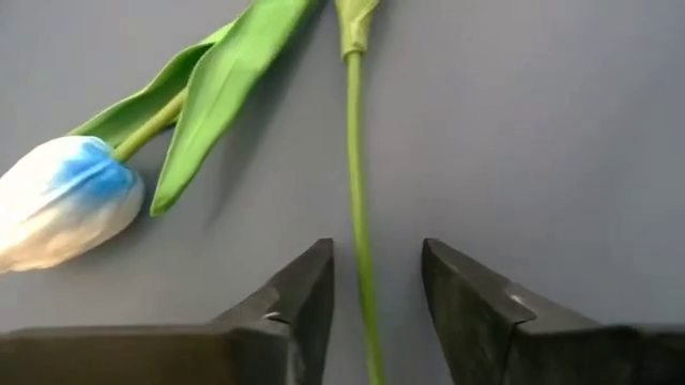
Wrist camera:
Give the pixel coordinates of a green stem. (356, 203)
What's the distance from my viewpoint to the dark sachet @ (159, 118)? I don't see a dark sachet.
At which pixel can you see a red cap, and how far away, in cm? I don't see any red cap in this image.
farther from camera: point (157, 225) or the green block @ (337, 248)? This image doesn't seem to have a green block in it.
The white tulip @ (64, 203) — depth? ~9.4 cm
